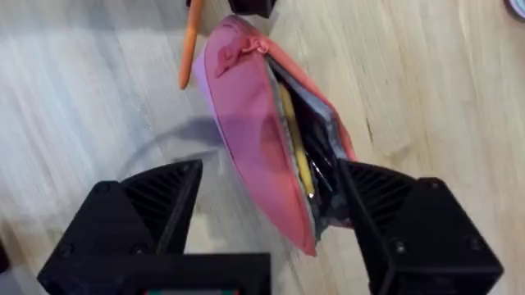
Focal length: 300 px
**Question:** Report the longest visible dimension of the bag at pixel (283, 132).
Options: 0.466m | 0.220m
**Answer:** 0.220m

